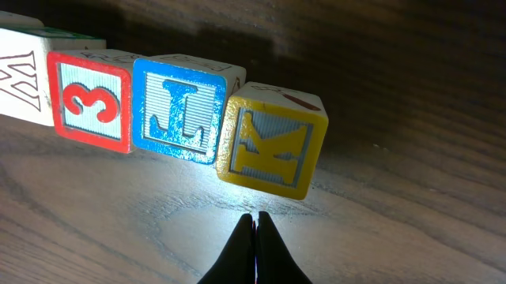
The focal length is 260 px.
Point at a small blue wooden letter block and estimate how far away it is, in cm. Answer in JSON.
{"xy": [185, 84], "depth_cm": 7.5}
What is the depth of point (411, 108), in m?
0.095
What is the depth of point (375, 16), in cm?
8.6
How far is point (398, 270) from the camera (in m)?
0.120
